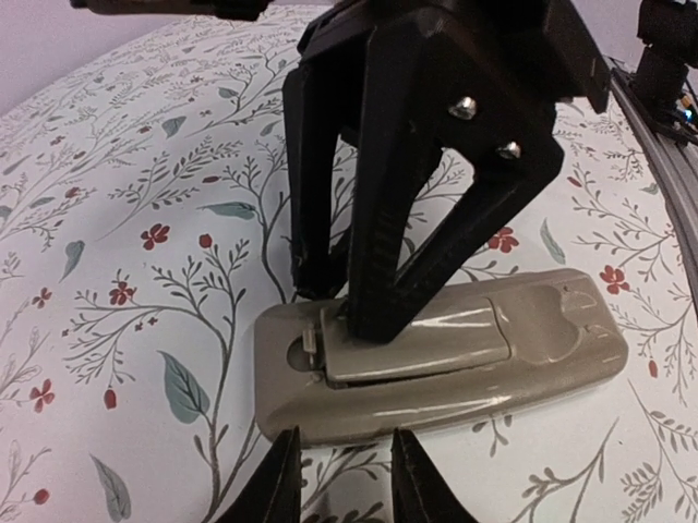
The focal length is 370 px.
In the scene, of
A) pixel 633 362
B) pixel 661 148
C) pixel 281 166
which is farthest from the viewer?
pixel 661 148

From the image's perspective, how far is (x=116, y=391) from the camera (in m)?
0.114

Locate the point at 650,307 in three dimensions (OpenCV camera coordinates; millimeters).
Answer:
(148, 25, 138)

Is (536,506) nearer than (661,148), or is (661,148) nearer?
(536,506)

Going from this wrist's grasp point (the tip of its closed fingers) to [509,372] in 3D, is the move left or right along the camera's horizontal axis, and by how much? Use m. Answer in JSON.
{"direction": "right", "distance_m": 0.048}

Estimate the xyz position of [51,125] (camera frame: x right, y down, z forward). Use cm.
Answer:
(-29.1, -12.9, 27.3)

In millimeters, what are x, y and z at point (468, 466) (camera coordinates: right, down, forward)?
(39, 66, 100)

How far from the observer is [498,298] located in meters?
0.115

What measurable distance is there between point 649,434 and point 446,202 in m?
0.145

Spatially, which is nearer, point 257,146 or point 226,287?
point 226,287

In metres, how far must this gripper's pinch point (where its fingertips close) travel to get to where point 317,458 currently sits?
0.017

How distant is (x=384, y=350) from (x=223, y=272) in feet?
0.277

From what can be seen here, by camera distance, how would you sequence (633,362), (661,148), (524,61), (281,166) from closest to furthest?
(524,61) → (633,362) → (281,166) → (661,148)

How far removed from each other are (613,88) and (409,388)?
46.4cm

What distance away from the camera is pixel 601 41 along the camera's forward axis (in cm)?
46.0

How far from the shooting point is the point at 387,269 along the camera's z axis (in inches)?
3.56

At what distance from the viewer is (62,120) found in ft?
0.913

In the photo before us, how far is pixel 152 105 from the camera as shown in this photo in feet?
0.905

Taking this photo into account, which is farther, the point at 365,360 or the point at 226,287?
the point at 226,287

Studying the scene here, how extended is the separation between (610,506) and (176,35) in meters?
0.660

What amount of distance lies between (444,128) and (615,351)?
9.7cm

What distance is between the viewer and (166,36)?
1.511 ft

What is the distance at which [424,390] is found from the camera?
9.7 centimetres

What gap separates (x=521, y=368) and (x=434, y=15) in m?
0.097

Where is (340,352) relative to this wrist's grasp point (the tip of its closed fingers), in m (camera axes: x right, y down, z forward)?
(-0.002, -0.026, 0.005)

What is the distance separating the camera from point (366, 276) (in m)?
0.089

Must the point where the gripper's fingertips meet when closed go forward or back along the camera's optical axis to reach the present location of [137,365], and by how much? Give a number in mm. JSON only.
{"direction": "forward", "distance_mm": 28}
